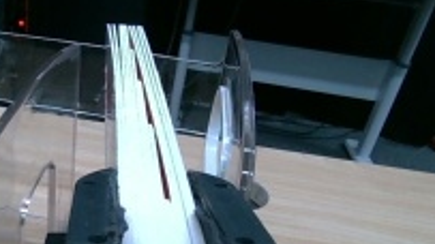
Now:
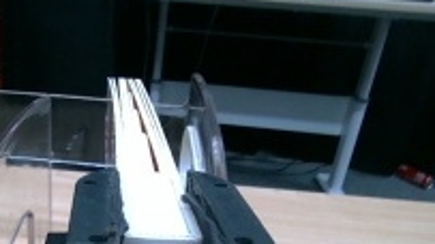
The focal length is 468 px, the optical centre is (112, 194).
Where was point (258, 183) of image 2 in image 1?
[283, 145]
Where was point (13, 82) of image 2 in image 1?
[41, 25]
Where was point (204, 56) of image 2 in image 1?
[240, 8]
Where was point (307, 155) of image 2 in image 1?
[337, 119]
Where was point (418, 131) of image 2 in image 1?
out of view
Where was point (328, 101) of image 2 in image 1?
[367, 64]
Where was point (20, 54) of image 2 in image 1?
out of view
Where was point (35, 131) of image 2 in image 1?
[62, 79]
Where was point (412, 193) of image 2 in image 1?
out of view
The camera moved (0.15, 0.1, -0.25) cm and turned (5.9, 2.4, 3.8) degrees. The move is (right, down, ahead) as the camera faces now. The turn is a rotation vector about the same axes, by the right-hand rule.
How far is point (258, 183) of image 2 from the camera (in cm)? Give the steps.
In image 1: (283, 145)
Lens distortion: small
With the camera's turn undone = (283, 145) rotated by (-5.9, -2.4, -3.8) degrees = (258, 183)
Disparity in x = 258 - 258 = 0 px, too small to triangulate
Depth ~ 196.4 cm
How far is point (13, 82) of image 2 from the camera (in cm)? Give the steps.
In image 1: (41, 25)
Lens distortion: small
With the camera's turn undone = (41, 25) rotated by (-5.9, -2.4, -3.8) degrees = (14, 82)
Disparity in x = 14 - 13 = 1 px, too small to triangulate
Depth ~ 188.2 cm
